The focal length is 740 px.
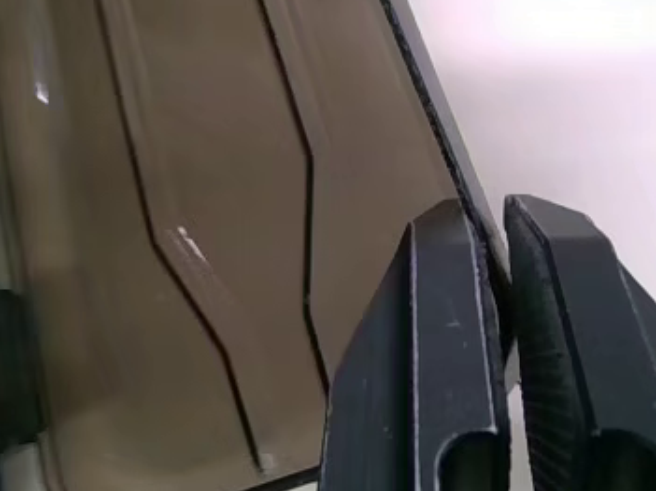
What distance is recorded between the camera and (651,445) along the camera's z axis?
6.0cm

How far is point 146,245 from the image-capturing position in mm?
145

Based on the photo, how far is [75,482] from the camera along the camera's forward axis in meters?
0.137

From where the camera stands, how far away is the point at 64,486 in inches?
5.40

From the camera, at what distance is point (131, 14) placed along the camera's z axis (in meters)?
0.153

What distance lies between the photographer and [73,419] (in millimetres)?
141

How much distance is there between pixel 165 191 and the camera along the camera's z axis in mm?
145

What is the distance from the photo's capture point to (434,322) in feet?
0.232

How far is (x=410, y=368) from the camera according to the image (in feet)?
0.219

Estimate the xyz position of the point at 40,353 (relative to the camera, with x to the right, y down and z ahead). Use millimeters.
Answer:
(-54, 20, 145)

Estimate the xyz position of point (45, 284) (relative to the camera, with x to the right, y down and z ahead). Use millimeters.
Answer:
(-55, 7, 149)
